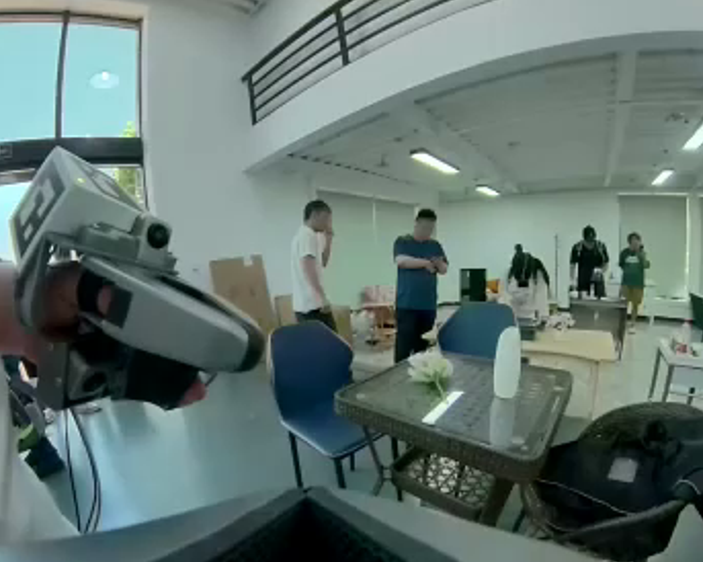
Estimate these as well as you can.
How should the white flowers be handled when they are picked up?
They should be grasped gently so that the petals are not crushed.
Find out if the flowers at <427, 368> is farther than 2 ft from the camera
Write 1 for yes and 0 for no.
1
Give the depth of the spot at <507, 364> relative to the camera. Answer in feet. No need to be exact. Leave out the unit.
3
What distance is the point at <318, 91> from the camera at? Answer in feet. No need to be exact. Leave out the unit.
9
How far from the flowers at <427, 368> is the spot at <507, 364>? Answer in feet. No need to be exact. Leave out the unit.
1
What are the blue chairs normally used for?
They are normally used for sitting.
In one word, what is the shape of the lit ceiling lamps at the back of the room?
Rectangular
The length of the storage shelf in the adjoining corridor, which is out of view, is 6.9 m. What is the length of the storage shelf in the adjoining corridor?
The storage shelf in the adjoining corridor is 6.9 m long.
